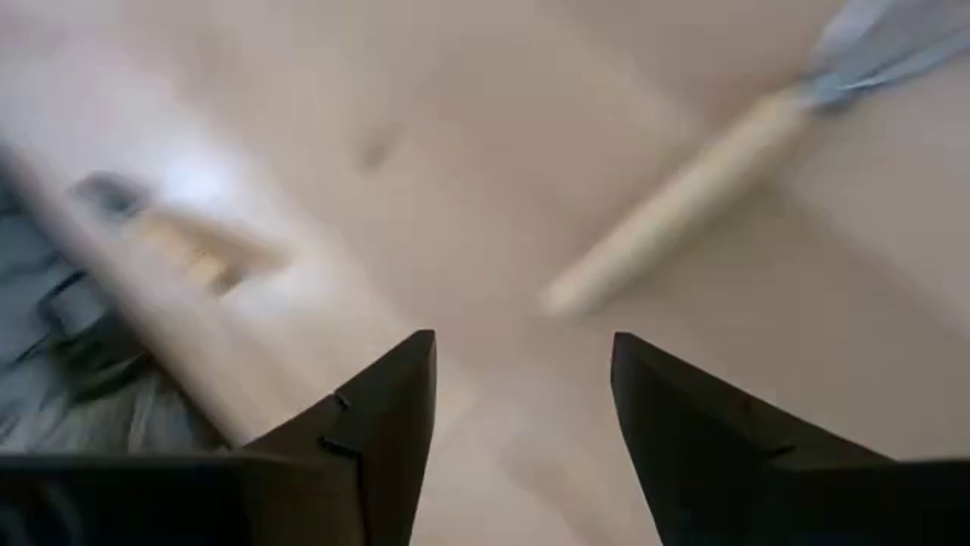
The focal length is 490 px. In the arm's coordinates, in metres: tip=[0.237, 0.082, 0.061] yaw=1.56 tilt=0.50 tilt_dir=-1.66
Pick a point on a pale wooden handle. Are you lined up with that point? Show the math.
Pale wooden handle: pixel (732, 166)
Spot straight below the gripper: (614, 267)
Offset right in the image: about 0.032 m
Offset up in the image: about 0.036 m
Image right, in the arm's axes = (cos(yaw), sin(yaw)) = (cos(1.56), sin(1.56)) = (0.011, 1.000)
Image up, in the arm's axes = (-sin(yaw), cos(yaw)) = (-1.000, 0.011)
Move = offset right * image right + offset up * image up = 0.032 * (0.011, 1.000) + 0.036 * (-1.000, 0.011) = (-0.036, 0.032) m
Goal = tip + move = (0.237, 0.082) + (-0.036, 0.032) = (0.201, 0.114) m
Length of the move = sqrt((-0.036)^2 + 0.032^2) = 0.048 m
Lined up (within 0.02 m)? 0.048 >= 0.02, so no
